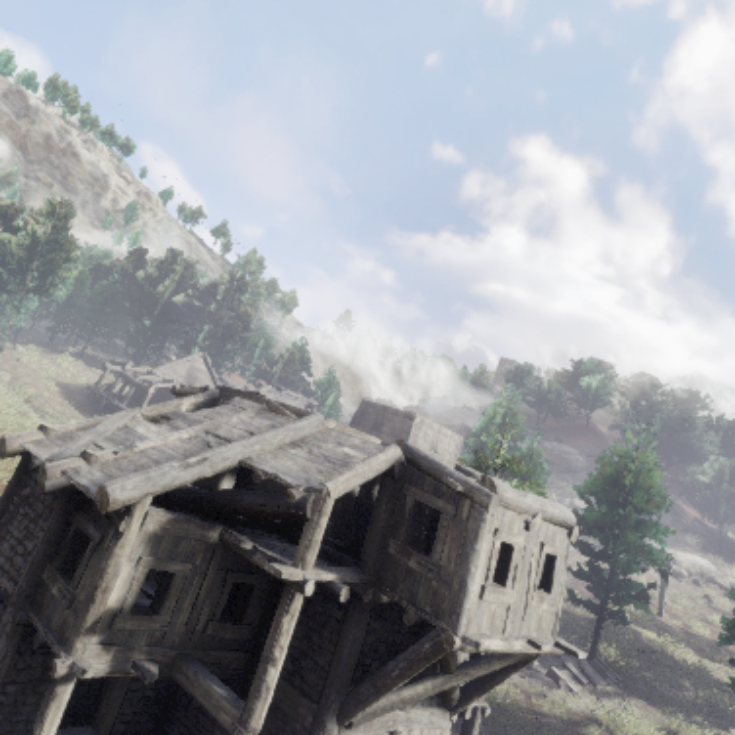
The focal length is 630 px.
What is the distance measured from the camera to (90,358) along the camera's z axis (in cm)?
6779

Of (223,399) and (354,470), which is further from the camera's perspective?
(223,399)

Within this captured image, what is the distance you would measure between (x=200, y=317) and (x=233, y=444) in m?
55.4

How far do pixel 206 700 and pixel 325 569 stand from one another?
339cm

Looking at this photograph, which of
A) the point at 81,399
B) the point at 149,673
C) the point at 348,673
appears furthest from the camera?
the point at 81,399

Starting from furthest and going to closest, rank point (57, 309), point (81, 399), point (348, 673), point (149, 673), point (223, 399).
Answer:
point (57, 309) → point (81, 399) → point (223, 399) → point (348, 673) → point (149, 673)

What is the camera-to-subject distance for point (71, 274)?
4953 centimetres

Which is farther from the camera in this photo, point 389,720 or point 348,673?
point 389,720

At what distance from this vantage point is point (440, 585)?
44.5 feet

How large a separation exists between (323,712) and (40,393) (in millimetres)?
37972

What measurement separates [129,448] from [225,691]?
211 inches

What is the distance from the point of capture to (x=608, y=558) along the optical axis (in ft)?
111

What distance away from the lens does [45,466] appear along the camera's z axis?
1300 cm

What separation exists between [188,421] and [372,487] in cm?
536

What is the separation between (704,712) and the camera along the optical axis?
32.0 metres

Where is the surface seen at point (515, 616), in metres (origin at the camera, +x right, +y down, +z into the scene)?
(3.06, 5.30, 14.85)

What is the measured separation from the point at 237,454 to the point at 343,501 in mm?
7716

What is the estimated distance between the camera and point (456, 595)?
13.2 m

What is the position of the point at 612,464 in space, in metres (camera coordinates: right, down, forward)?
(11.86, 4.55, 33.67)

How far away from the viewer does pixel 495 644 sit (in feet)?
46.5

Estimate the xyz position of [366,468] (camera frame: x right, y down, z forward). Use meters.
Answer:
(-0.12, 2.08, 13.79)

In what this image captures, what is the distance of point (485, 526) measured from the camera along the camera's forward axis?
13435 millimetres

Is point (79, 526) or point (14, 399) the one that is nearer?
point (79, 526)
